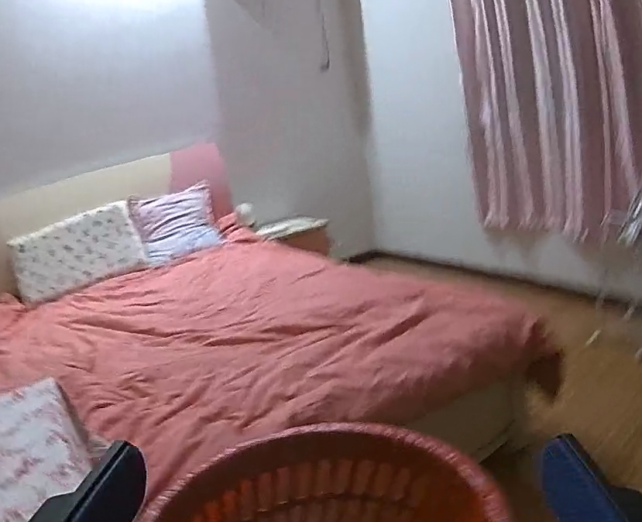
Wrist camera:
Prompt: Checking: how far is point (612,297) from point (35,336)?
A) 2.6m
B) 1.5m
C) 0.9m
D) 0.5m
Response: A)

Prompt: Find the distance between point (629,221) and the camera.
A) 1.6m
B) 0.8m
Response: A)

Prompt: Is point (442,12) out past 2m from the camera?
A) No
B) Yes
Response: B)

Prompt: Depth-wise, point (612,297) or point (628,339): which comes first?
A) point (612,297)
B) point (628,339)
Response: B)

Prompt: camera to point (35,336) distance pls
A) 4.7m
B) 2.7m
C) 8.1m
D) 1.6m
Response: D)

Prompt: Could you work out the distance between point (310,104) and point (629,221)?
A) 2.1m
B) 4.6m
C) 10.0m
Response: A)

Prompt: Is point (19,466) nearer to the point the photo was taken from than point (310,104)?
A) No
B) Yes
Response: B)

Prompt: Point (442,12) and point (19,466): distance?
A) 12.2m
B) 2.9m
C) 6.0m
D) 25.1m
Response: B)

